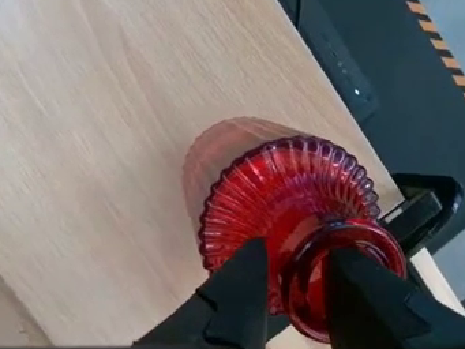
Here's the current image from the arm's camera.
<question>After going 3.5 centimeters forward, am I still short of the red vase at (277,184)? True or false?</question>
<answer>false</answer>
